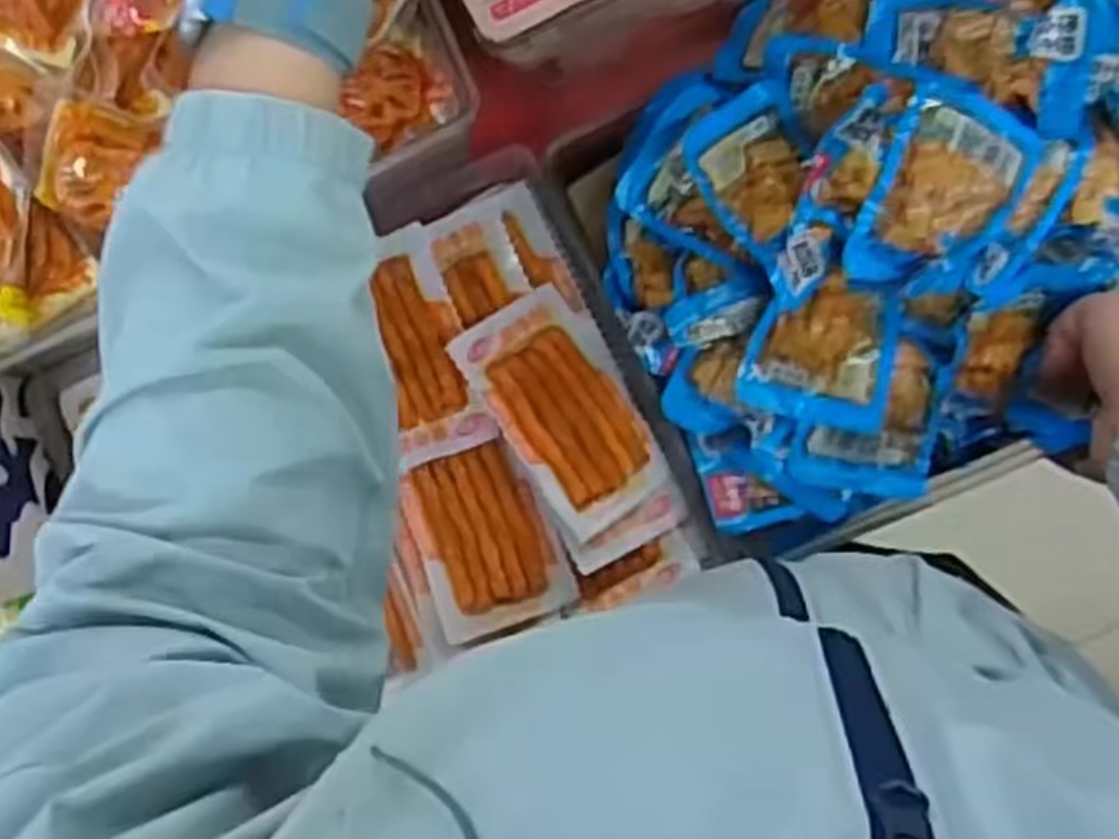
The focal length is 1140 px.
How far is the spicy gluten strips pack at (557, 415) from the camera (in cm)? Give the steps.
Opposite edges: (501, 310), (632, 508)
True size ≈ 12.2 cm
Size in pixels = sqrt((632 - 501)^2 + (508 - 310)^2) = 237 px
Depth = focal length * true size / size in pixels = 1140 * 12.2 / 237 = 58.7 cm
